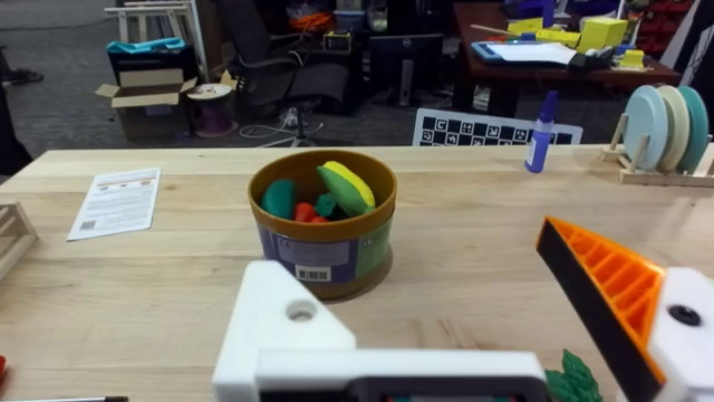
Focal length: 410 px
(1) If you stretched a string from pixel <562, 29> straight to pixel <623, 163>, how long would it be? Give it in meters. Number only.
Solution: 1.40
(2) If you stretched a string from pixel <74, 21> straight to pixel <229, 69>, how long would it be? Give it in meters. Number only.
Solution: 3.58
(3) If you stretched a string from pixel <286, 72> straight to pixel <309, 95>, how long would it be? Give it in meters. Number only.
Solution: 0.20
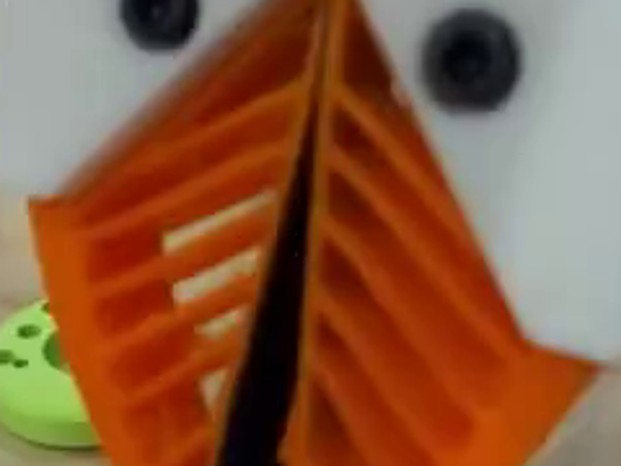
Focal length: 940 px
(4) If you stretched a string from pixel <355, 117> straight to pixel <153, 353>, how long would it be? Give it in meters. Number only.
Solution: 0.05
(5) If you stretched a string from pixel <164, 198> straight to pixel <298, 221>, how long would it be? Give it in meters. Number only.
Solution: 0.02
(6) If you stretched a string from pixel <11, 112> straight to pixel <355, 71>, how long would it be? Give it in meters. Number only.
Solution: 0.05
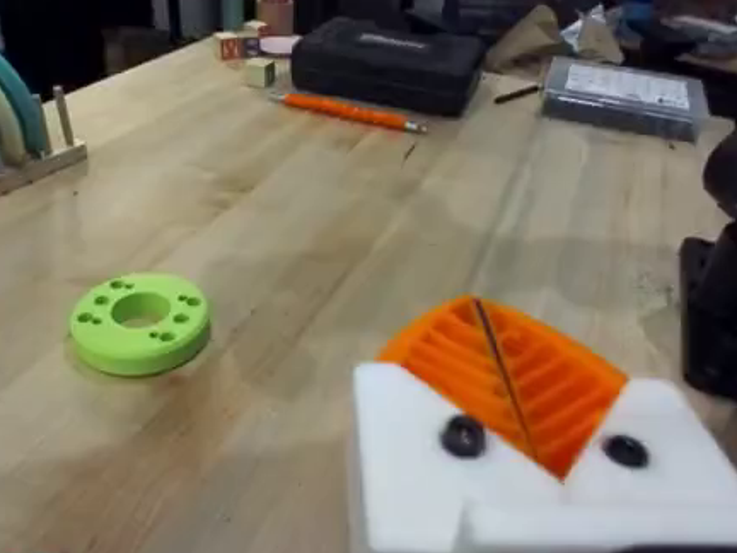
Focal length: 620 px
(7) If you stretched a string from pixel <562, 152> straight to pixel <193, 185>, how long would it be? Give it in meters. Number only.
Solution: 0.42
(8) If you stretched a string from pixel <185, 362> straight to pixel <626, 352>, how long would it be? Give it in meters. Number only.
Solution: 0.31
(9) If you stretched a string from pixel <208, 294> straight to pixel <618, 9>, how long would it be? Give it in meters. Number only.
Solution: 1.64
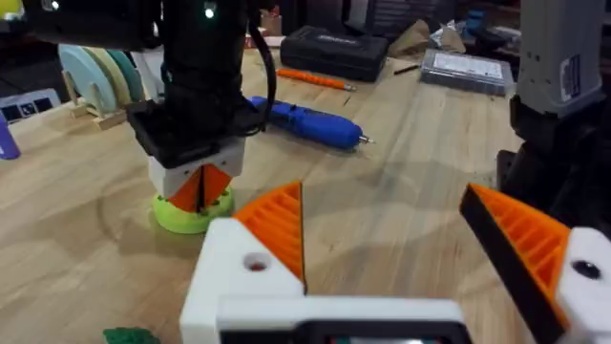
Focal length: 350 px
(10) If you stretched a string from pixel <608, 152> straight to pixel <212, 322>, how long would it be? Give it in meters. Number only.
Solution: 0.45
(11) If you stretched a string from pixel <232, 233> straight to pixel <277, 141>, how long would it be? Give it in meters. Number only.
Solution: 0.41
(12) If you stretched a string from pixel <588, 97> straight to pixel <19, 330>, how long would it be? Give it in meters. Number only.
Solution: 0.56
